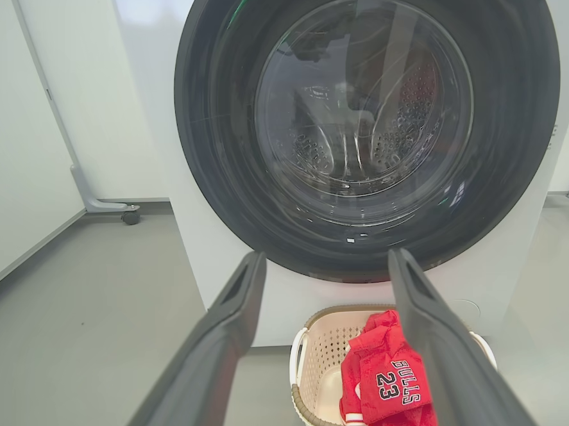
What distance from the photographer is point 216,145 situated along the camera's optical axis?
0.426 m

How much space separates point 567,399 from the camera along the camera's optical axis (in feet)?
1.651

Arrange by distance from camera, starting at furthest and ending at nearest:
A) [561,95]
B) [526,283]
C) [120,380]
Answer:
[526,283] → [120,380] → [561,95]

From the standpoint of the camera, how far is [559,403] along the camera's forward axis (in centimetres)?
49.7

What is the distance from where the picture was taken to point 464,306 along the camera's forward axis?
1.805ft

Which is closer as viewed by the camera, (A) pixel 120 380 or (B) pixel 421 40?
(B) pixel 421 40

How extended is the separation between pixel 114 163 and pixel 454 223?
1114 millimetres

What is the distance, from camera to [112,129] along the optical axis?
108.7 centimetres

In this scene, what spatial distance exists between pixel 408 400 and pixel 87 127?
1.193 metres

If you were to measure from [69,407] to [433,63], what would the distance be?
71.1cm

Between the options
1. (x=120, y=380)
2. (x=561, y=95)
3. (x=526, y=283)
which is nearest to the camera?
(x=561, y=95)

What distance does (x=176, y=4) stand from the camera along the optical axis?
1.247ft

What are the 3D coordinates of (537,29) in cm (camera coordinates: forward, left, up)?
(31.9, -28.3, 20.9)

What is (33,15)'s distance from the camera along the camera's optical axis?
3.096 ft

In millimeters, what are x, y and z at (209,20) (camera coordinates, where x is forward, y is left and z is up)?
(360, 82, 213)

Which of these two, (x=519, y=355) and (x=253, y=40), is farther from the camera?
(x=519, y=355)

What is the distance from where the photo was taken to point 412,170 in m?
0.455

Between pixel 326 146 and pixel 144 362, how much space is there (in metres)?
0.475

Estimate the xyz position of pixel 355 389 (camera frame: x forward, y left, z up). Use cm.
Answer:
(42.1, -9.8, -24.9)

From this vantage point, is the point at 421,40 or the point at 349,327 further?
the point at 349,327

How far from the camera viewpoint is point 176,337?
1.984 feet

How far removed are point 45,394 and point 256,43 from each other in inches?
23.48

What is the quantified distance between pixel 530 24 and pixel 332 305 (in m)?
0.480
